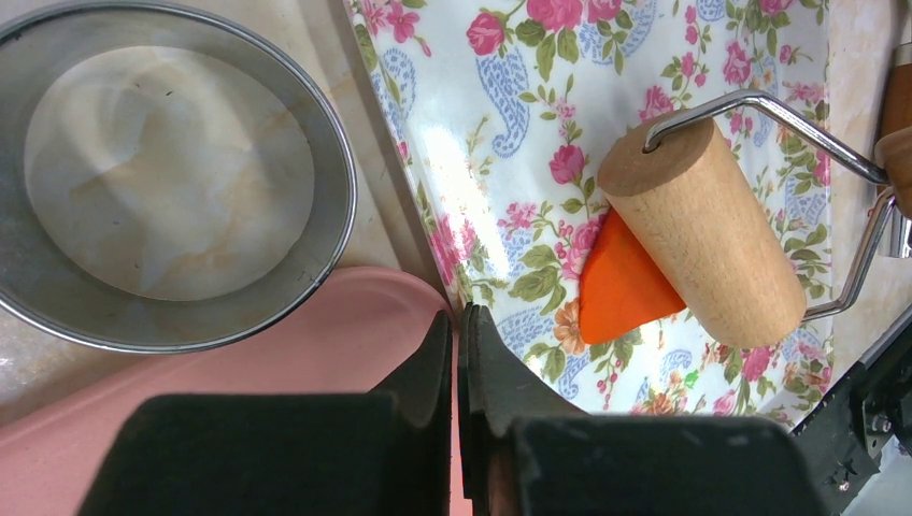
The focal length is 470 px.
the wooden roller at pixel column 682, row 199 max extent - 97 millimeters
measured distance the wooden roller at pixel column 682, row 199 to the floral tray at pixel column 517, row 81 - 66 millimeters
